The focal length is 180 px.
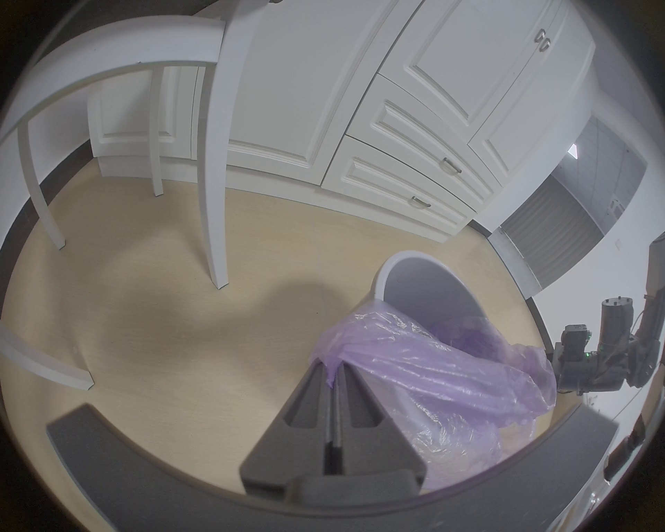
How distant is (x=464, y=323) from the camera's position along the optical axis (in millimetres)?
234

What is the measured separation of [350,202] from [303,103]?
361mm

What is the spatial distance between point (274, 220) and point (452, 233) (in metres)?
0.902

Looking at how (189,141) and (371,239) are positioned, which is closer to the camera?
(189,141)

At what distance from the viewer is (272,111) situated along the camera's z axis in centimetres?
33.9

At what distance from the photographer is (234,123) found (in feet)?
1.122

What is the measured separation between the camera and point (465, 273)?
0.864 meters

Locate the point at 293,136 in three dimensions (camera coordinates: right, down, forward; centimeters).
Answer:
(-10.1, -34.5, 40.5)

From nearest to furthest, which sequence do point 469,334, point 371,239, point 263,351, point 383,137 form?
point 469,334 → point 263,351 → point 383,137 → point 371,239

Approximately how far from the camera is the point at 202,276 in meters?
0.318

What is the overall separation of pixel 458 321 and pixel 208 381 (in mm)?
413

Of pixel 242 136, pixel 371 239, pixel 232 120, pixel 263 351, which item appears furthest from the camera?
pixel 371 239

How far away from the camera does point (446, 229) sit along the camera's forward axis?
0.824m

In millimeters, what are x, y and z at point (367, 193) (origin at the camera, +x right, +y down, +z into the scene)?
(125, -257, 595)

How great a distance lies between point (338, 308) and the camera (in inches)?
16.32

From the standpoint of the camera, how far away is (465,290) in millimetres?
239

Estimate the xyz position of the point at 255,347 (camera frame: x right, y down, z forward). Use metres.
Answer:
(-0.137, 0.143, 0.290)

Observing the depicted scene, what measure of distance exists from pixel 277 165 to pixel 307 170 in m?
0.090

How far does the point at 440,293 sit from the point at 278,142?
0.514 m

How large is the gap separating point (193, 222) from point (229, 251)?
0.135 metres

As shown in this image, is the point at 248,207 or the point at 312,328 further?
the point at 248,207

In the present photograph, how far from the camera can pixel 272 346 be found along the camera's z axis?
30.4 cm

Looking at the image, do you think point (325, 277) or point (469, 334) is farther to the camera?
point (325, 277)
